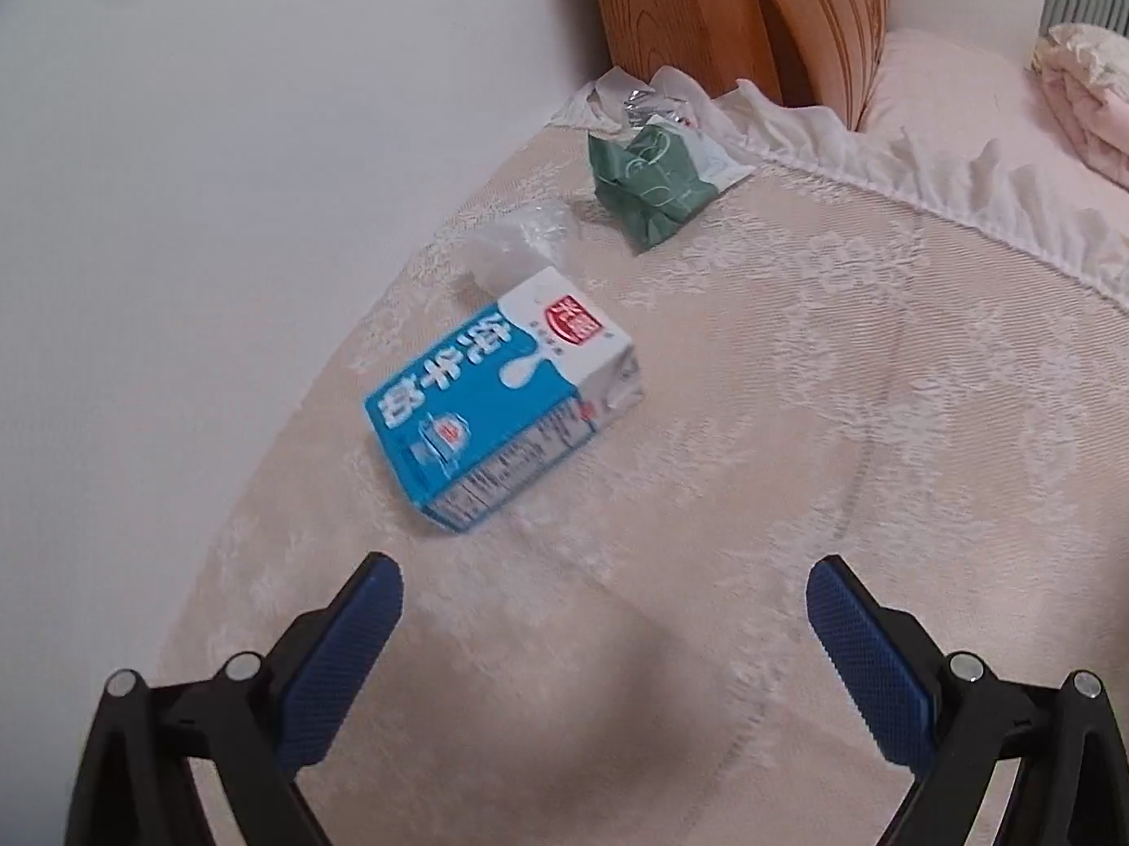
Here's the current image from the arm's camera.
**Would the blue milk carton at x=503, y=400 be narrow enough to fit between fingers spread 20cm apart?
[1] No
[2] Yes**
2

**Relative to the photo, should the green wrapper be pushed down or up so it arrives at the blue milk carton at x=503, y=400?
[1] down
[2] up**
1

